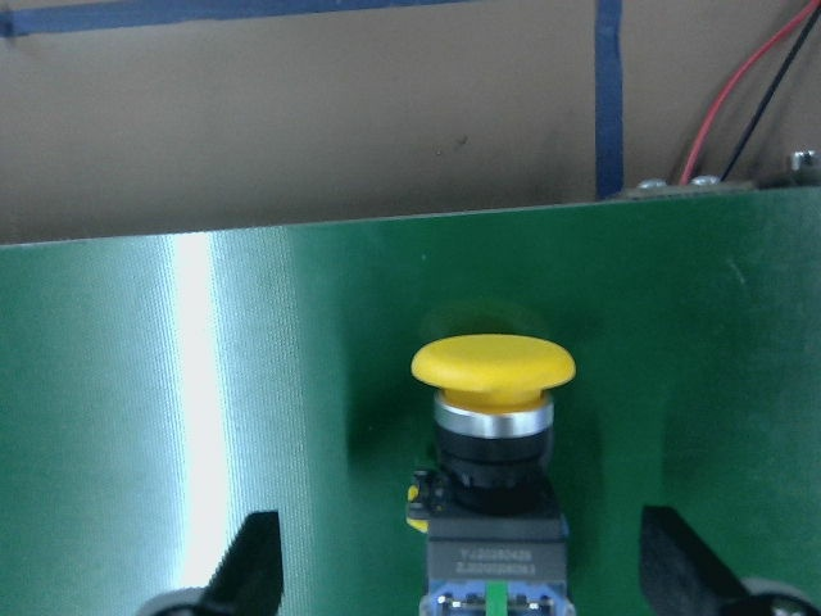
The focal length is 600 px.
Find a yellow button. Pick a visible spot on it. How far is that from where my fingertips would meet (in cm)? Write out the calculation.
Where the fingertips would meet: at (457, 522), depth ~ 16.0 cm
Yellow button: at (485, 372), depth ~ 14.7 cm
Forward = object depth - fingertip depth = 14.7 - 16.0 = -1.3 cm
Right of the fingertips ~ 0.6 cm
Down from the fingertips ~ -4.2 cm
Total distance = sqrt(forward**2 + right**2 + down**2) = sqrt((-1.3)**2 + 0.6**2 + (-4.2)**2) = 4.4 cm
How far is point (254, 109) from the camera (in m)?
0.234
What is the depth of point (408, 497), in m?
0.174
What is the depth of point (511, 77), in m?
0.227
